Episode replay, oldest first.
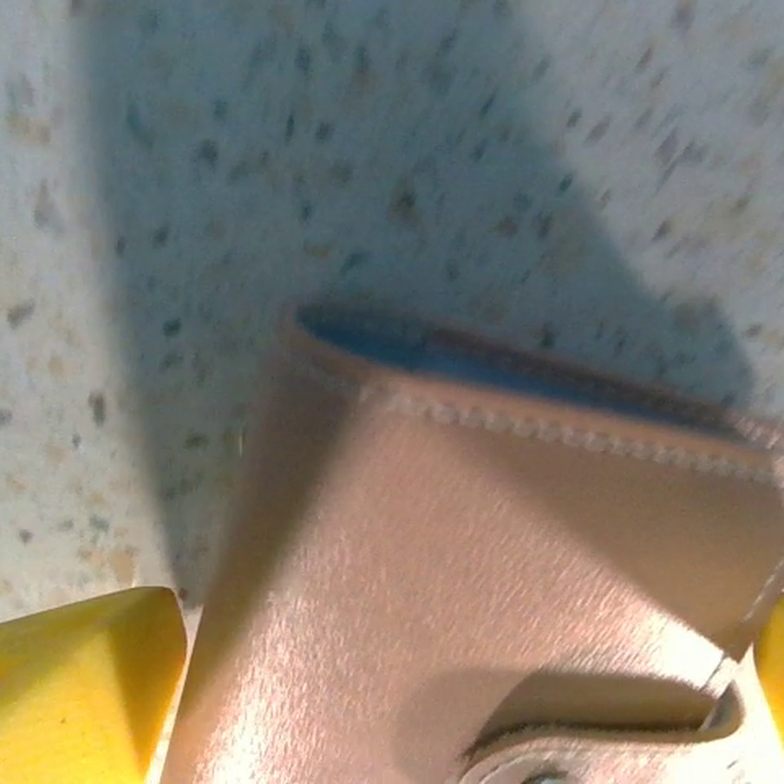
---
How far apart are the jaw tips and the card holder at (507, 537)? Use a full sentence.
Measured from the fingertips, the card holder at (507, 537) is 2.8 cm away.
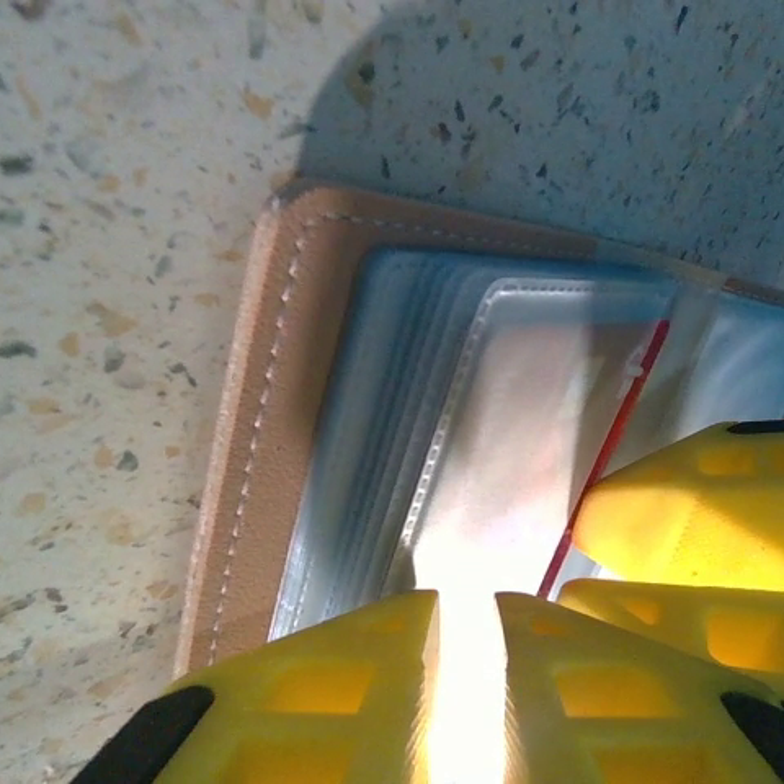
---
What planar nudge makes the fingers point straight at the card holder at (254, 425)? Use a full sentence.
The sideways and vertical offset from the gripper's axis to the card holder at (254, 425) is 2.4 cm to the left and 3.7 cm up.
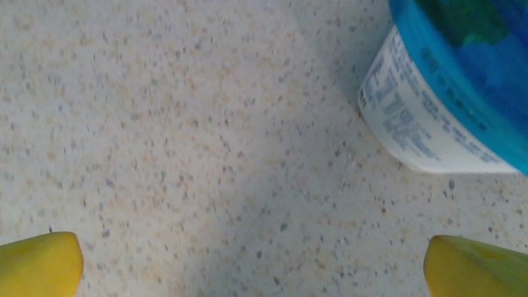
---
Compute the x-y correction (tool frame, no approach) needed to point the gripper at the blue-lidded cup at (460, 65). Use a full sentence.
Lining the jaws up with the blue-lidded cup at (460, 65) requires a translation of 6.0 cm to the right and 4.4 cm up.
